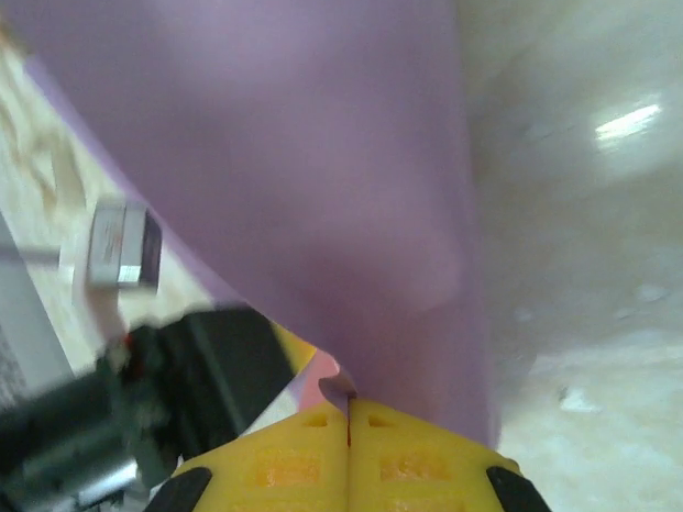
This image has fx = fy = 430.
### Would you say the spot at [676, 115] is behind the spot at [36, 425], depth-wise, from the camera's view?
Options: No | Yes
No

### Work out how far the spot at [654, 201] is from the camera's viewpoint.
Options: 52.6 cm | 7.8 cm | 14.7 cm | 27.8 cm
14.7 cm

### Next, the distance between the spot at [383, 429] and the spot at [676, 115].
Options: 8.8 cm | 14.0 cm
14.0 cm

### Depth reading at the spot at [383, 429]?
Options: 7.6 cm | 14.8 cm | 28.8 cm | 56.0 cm
7.6 cm

### the spot at [43, 337] or the spot at [481, 452] nearer to camera
Options: the spot at [43, 337] | the spot at [481, 452]
the spot at [481, 452]

### Range to the spot at [52, 130]?
Options: 41.6 cm | 85.2 cm
41.6 cm

